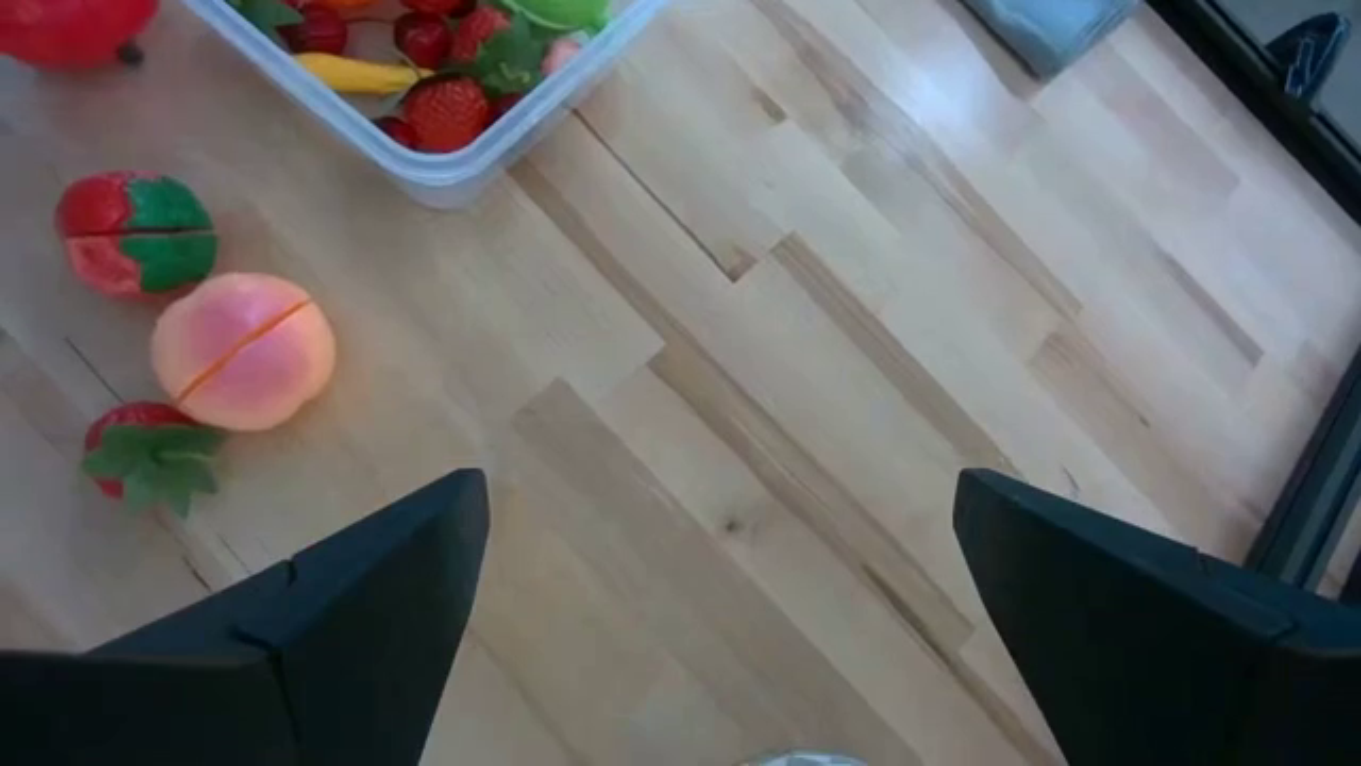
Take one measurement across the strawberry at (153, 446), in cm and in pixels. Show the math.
Real size ≈ 3.3 cm
Edges: (143, 508), (160, 405)
Size in the image = √((160 - 143)² + (508 - 405)²) = 104 px
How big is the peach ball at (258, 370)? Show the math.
Real size ≈ 4.9 cm
Edges: (197, 290), (291, 414)
Size in the image = √((291 - 197)² + (414 - 290)²) = 156 px
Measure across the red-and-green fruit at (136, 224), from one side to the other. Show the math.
Real size ≈ 4.1 cm
Edges: (136, 173), (136, 296)
Size in the image = 296 - 173 = 123 px
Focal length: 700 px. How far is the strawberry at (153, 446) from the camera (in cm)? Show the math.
Distance from the camera = focal length × real size / size in the image = 700 × 3.3 / 104 = 22.2 cm
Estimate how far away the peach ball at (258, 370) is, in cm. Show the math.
Distance from the camera = focal length × real size / size in the image = 700 × 4.9 / 156 = 22.0 cm
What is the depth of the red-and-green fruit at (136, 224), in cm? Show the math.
Distance from the camera = focal length × real size / size in the image = 700 × 4.1 / 123 = 23.3 cm
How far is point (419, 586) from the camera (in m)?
0.08
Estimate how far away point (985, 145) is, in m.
0.38
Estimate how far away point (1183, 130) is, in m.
0.42
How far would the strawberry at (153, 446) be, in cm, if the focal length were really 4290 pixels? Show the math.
Distance from the camera = focal length × real size / size in the image = 4290 × 3.3 / 104 = 136.1 cm
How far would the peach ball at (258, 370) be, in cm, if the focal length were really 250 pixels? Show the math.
Distance from the camera = focal length × real size / size in the image = 250 × 4.9 / 156 = 7.9 cm
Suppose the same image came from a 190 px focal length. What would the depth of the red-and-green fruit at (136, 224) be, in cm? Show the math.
Distance from the camera = focal length × real size / size in the image = 190 × 4.1 / 123 = 6.3 cm
